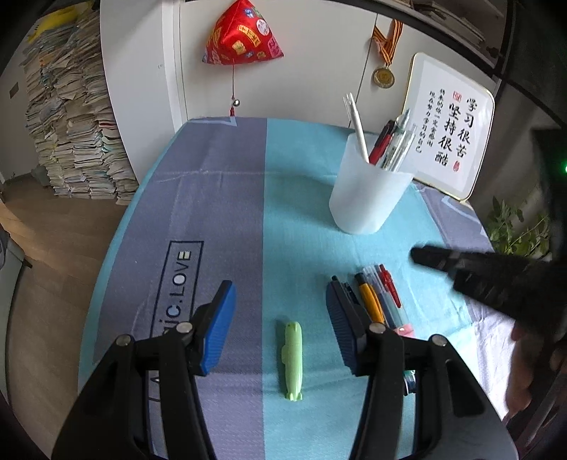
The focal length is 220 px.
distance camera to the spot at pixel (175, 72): 45 centimetres
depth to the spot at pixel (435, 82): 24 centimetres
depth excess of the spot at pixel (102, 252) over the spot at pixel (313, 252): 51 centimetres
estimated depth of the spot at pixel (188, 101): 54 centimetres
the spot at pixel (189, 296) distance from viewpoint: 18 centimetres
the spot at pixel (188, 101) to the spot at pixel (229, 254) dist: 59 centimetres
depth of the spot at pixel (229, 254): 21 centimetres
